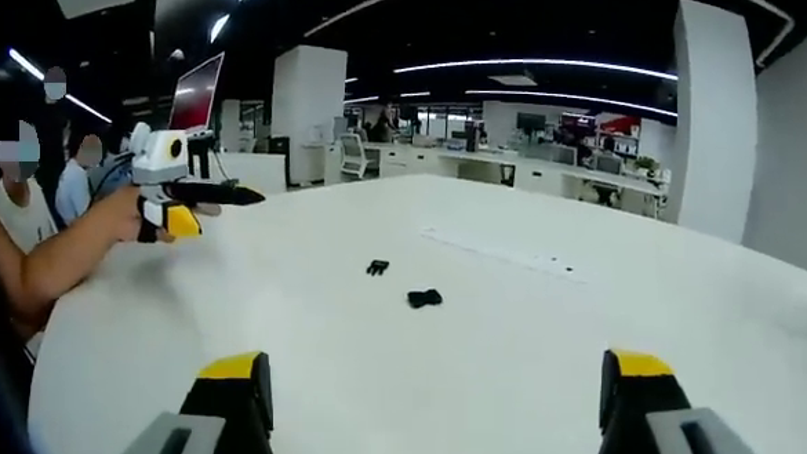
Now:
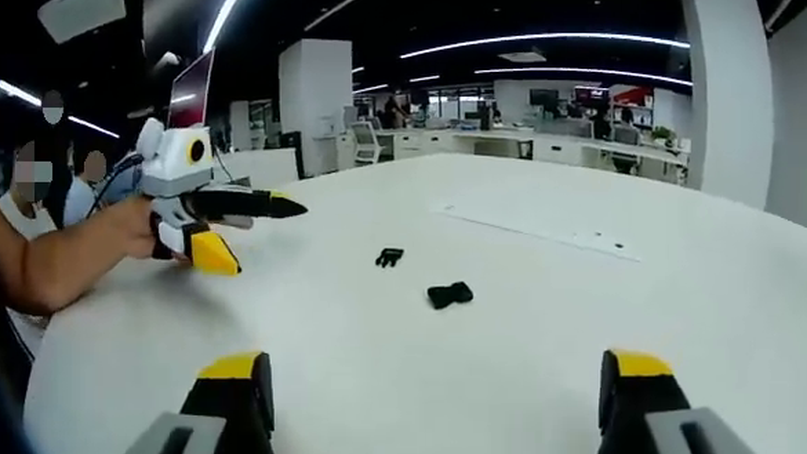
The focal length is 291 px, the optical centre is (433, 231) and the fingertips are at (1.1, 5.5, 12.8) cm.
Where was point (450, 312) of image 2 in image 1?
[426, 315]
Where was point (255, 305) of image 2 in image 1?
[246, 305]
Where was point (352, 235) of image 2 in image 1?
[342, 246]
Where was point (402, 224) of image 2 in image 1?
[387, 239]
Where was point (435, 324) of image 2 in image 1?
[414, 329]
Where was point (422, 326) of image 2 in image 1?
[403, 330]
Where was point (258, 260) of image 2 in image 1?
[250, 262]
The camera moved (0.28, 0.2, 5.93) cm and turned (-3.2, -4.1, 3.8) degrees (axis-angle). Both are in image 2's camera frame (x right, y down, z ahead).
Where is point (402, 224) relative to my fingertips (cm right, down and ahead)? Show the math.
Match in image 1: (387, 239)
Lens distortion: small
With the camera's turn undone = (387, 239) rotated by (3.2, 4.1, -3.8) degrees = (408, 225)
Shift in x = 408 - 402 = 6 px, too small to triangulate
Depth ≈ 36.8 cm
Right of the camera = (x - centre x) × depth / focal length = (402 - 433) × 36.8 / 291 = -3.9 cm
Down from the camera = (y - centre y) × depth / focal length = (224 - 231) × 36.8 / 291 = -0.9 cm
Offset = (right, down, depth) - fingertips = (-3.9, -0.9, 36.8) - (1.1, 5.5, 12.8) = (-5.0, -6.4, 24.0) cm
Would closing now pinch that exact spot? no
